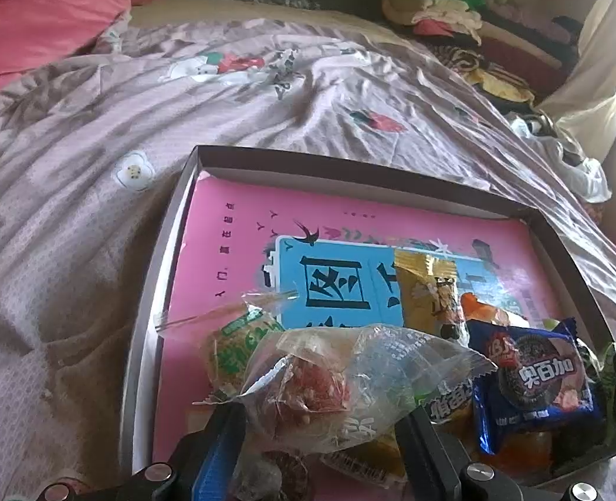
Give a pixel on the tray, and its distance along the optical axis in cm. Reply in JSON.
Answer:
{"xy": [365, 171], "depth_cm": 27.0}

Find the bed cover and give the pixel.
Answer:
[7,258]

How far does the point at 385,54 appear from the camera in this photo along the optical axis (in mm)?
766

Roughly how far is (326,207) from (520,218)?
0.184 metres

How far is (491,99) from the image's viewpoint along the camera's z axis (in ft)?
4.458

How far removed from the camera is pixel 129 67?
0.372 m

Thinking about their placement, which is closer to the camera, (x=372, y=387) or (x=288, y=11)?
(x=372, y=387)

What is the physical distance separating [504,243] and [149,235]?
0.273 meters

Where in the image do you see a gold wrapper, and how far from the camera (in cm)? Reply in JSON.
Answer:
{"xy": [427, 289], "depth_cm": 15.6}

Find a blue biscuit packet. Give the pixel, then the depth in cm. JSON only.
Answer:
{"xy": [535, 383], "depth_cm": 13.1}

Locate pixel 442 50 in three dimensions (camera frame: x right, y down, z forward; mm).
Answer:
(544, -870, 1291)

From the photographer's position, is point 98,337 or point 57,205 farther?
point 57,205

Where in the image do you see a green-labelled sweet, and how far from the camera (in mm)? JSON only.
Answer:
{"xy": [243, 345], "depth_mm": 124}

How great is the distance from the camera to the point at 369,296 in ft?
0.694

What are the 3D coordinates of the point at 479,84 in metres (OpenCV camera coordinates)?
(0.719, -0.750, 1.330)

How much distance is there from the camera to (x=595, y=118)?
1184mm

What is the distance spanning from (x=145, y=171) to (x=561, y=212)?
0.446m

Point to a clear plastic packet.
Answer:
(347, 376)

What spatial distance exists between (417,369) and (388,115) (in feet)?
1.395

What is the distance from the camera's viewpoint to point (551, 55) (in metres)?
1.273

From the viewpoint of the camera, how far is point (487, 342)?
15.1 centimetres

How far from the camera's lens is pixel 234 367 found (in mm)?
121

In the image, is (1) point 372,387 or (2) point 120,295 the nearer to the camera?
(1) point 372,387
